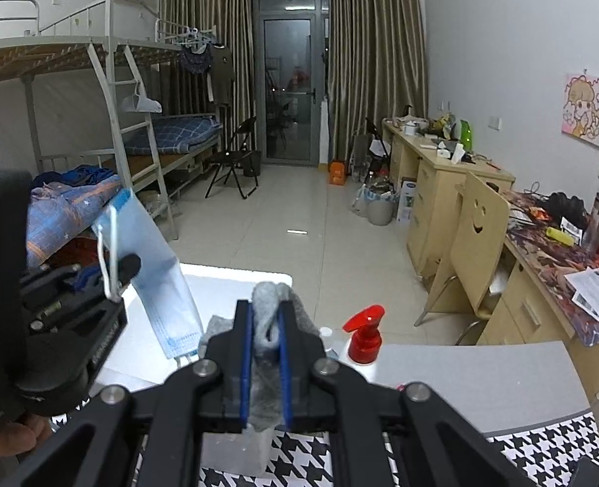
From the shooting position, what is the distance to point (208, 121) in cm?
318.3

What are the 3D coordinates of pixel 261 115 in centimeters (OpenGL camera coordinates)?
(-45.6, 162.5, -356.1)

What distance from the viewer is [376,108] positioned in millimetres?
3222

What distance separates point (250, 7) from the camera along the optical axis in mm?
2744

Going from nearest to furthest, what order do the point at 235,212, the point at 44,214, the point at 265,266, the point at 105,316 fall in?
the point at 105,316 < the point at 44,214 < the point at 265,266 < the point at 235,212

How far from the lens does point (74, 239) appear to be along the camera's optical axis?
151.9cm

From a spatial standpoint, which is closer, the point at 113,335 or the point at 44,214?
the point at 113,335

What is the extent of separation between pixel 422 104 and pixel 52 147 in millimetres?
3888

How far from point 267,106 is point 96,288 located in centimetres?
381.5

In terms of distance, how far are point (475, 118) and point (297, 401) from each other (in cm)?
256.5

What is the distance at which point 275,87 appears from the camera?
3.403 meters

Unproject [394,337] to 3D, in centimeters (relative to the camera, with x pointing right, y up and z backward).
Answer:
(49.6, -47.7, -143.9)

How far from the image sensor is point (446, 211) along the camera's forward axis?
158.9cm

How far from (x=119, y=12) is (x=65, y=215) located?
2.820 meters

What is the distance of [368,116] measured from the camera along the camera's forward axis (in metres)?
3.287

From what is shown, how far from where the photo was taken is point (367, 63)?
2974 millimetres

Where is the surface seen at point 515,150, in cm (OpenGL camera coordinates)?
(135.5, 54.4, -144.1)

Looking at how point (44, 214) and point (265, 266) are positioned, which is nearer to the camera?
point (44, 214)

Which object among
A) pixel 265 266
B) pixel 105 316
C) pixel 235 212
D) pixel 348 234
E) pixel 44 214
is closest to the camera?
pixel 105 316

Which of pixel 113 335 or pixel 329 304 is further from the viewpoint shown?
pixel 329 304

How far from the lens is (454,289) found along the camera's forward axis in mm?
1398

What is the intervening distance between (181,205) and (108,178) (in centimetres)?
112.5

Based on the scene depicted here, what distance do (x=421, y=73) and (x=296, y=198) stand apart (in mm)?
2146
